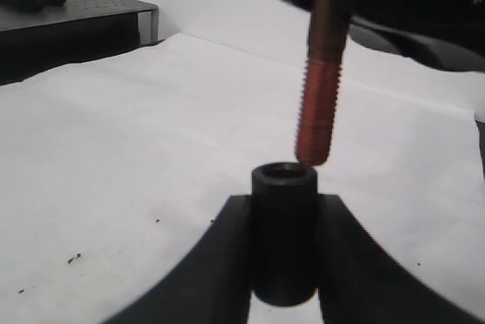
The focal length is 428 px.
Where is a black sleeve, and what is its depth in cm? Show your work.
Location: (284, 233)
Edge pixels: (280, 307), (285, 162)
Apparent span = sqrt((285 - 280)^2 + (307 - 162)^2) = 145 px
Physical span ≈ 3.6 cm
Depth = focal length * physical span / apparent span = 428 * 3.6 / 145 = 10.6 cm
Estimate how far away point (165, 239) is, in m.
0.335
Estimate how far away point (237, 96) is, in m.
0.635
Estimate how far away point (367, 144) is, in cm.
54.4
